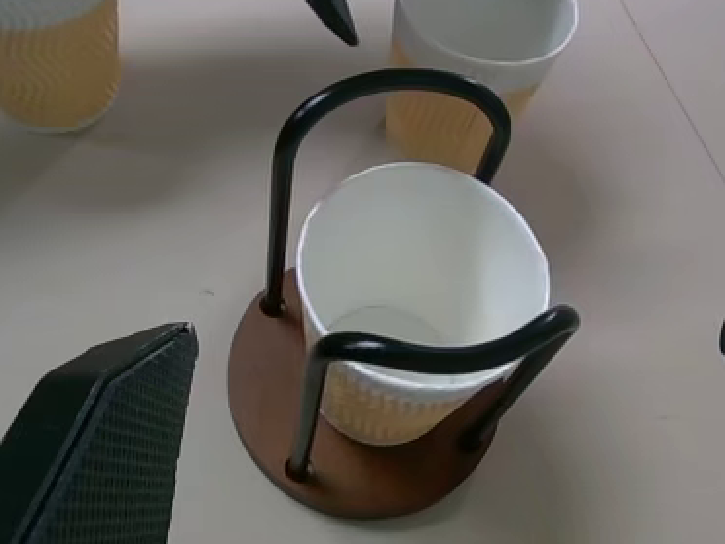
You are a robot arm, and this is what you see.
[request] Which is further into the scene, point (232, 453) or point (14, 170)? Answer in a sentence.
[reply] Comparing point (232, 453) with point (14, 170), the object at greater depth is point (14, 170).
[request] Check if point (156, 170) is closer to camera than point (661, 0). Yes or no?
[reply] Yes
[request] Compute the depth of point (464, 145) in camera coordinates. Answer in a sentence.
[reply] Along the camera's viewing axis, point (464, 145) is 32.4 cm out.
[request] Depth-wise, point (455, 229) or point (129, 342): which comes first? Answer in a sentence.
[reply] Comparing point (455, 229) with point (129, 342), the nearer to the camera is point (129, 342).
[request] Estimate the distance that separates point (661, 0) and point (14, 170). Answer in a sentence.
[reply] The straight-line distance between point (661, 0) and point (14, 170) is 34.6 cm.
